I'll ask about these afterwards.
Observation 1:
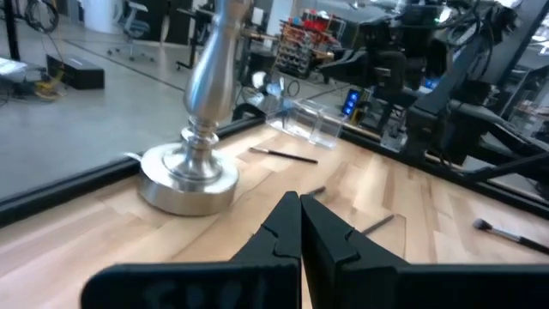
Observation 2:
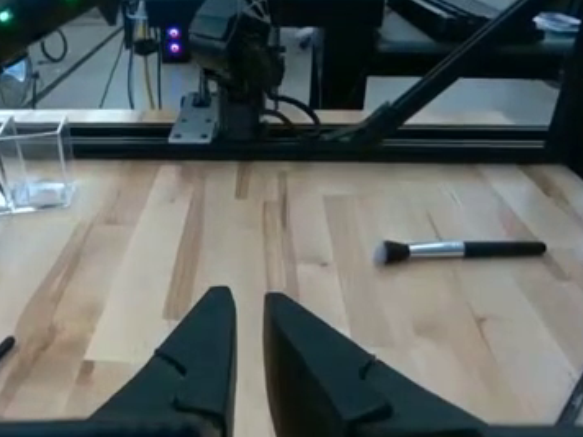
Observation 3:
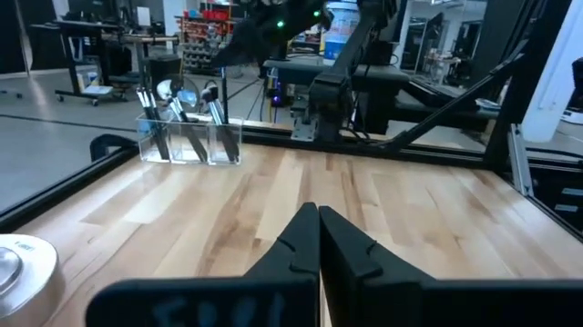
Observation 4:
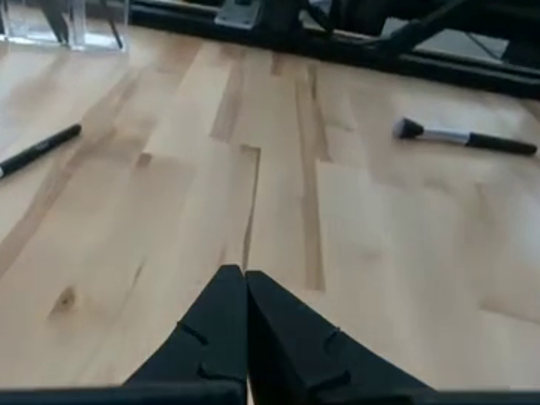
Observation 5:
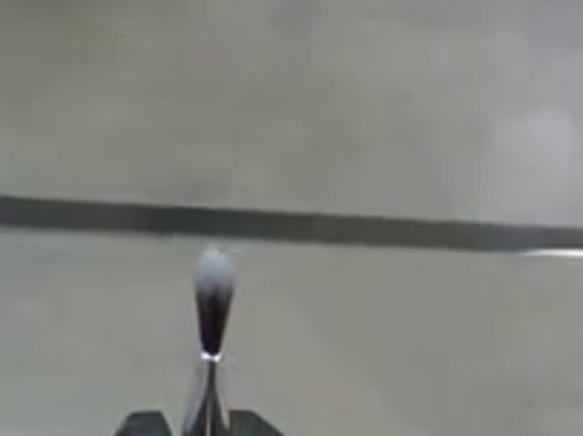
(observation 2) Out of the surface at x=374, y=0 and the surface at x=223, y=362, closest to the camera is the surface at x=223, y=362.
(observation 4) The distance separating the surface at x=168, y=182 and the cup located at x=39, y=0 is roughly 29.7 cm.
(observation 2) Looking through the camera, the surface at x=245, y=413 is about 29.9 cm away.
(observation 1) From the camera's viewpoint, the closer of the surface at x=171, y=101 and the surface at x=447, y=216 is the surface at x=447, y=216.
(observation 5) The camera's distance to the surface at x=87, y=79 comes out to 180.5 cm.
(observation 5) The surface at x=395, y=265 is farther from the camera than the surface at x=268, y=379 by 24.7 cm.
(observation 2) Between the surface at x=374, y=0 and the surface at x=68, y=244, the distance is 62.3 cm.
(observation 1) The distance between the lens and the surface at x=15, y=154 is 138.1 cm.
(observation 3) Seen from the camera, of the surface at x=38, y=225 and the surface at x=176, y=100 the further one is the surface at x=176, y=100.
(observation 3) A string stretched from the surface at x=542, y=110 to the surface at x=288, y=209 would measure 403.1 cm.
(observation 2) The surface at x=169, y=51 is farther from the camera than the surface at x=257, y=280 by 48.7 cm.
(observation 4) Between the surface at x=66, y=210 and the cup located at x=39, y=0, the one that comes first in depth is the surface at x=66, y=210.
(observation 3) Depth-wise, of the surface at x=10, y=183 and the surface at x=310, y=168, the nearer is the surface at x=310, y=168.
